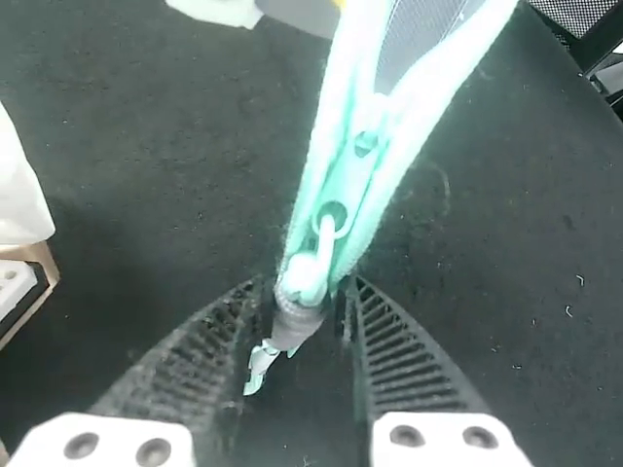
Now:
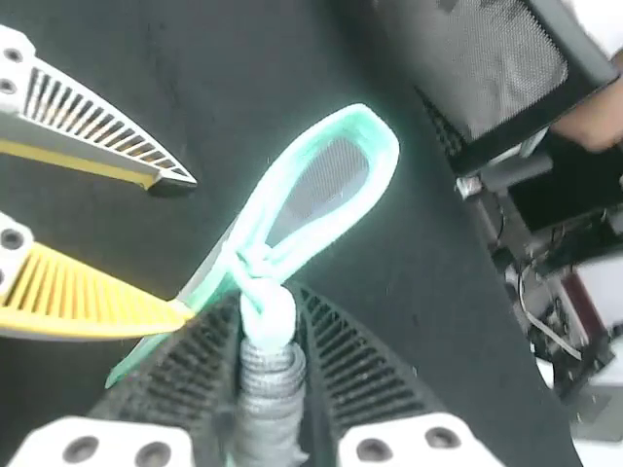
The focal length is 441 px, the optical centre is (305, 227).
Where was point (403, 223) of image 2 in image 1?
[537, 122]
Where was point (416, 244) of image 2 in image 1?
[558, 144]
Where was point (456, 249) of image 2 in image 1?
[606, 146]
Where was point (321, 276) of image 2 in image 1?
[455, 188]
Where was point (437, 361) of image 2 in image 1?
[614, 273]
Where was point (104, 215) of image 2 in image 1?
[209, 140]
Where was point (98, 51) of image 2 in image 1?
out of view
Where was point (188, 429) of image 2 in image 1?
on the gripper
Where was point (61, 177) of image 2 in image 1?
[160, 107]
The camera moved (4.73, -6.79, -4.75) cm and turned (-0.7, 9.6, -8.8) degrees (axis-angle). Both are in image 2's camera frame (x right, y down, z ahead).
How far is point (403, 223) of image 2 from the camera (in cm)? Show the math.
Same point in image 1: (537, 122)
Lens distortion: small
Corrected for the turn = (537, 122) rotated by (0.7, -9.6, 8.8) degrees = (463, 153)
Parallax in y = 153 − 223 = -70 px
Pixels from centre = 153 − 227 = -74 px
Depth = (focal length × move down − pixels from centre × move ahead) / parallax = (441 × (-6.79) − (-74) × (-4.75)) / (-70) = (-2994.39 − 351.5) / (-70) = -3345.89 / (-70) = 47.8 cm
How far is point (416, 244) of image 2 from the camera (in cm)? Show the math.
Same point in image 1: (558, 144)
Lens distortion: small
Corrected for the turn = (558, 144) rotated by (0.7, -9.6, 8.8) degrees = (477, 176)
Parallax in y = 176 − 244 = -68 px
Pixels from centre = 176 − 227 = -51 px
Depth = (focal length × move down − pixels from centre × move ahead) / parallax = (441 × (-6.79) − (-51) × (-4.75)) / (-68) = (-2994.39 − 242.25) / (-68) = -3236.64 / (-68) = 47.6 cm
